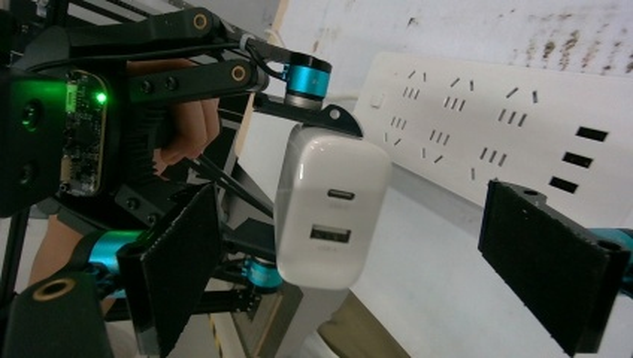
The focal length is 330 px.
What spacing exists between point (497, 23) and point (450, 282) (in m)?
0.195

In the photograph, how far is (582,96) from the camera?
16.6 cm

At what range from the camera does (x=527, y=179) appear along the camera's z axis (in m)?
0.180

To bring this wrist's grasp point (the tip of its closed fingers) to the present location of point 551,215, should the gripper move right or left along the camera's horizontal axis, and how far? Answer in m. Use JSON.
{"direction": "right", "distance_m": 0.057}

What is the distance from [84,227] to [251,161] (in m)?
0.436

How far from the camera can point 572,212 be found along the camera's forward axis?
0.161m

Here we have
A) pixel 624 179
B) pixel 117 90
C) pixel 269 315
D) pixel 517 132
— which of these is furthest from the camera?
pixel 269 315

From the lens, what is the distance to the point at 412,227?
0.268 meters

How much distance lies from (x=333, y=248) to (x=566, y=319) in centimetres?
6.4

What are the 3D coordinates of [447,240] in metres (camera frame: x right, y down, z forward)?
(0.098, 0.047, 0.243)

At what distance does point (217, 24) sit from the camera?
93 mm

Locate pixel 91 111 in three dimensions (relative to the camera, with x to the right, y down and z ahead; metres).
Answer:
(-0.068, -0.021, 0.098)

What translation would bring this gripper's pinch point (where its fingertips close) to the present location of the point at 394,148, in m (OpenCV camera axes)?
(0.055, -0.031, 0.149)

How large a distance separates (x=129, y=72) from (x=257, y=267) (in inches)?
3.18

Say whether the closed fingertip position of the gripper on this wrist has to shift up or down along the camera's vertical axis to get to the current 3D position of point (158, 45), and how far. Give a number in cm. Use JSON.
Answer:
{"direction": "up", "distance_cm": 4.6}

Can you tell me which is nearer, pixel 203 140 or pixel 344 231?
pixel 344 231

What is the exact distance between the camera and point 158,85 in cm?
9.7

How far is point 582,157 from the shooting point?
0.161 m

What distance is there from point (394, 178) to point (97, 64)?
240mm

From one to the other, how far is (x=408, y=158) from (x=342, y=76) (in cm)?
17.4

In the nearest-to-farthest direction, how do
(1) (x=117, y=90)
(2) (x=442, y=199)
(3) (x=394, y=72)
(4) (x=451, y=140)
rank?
1. (1) (x=117, y=90)
2. (4) (x=451, y=140)
3. (2) (x=442, y=199)
4. (3) (x=394, y=72)

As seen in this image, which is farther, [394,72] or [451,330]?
[394,72]

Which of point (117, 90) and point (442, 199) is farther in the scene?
point (442, 199)

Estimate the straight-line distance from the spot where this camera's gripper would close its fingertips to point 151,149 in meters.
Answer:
0.083

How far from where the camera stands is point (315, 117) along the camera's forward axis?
0.091 m

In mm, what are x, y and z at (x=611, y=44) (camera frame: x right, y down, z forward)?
(168, -76, 183)

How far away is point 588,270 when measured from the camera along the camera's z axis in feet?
0.252
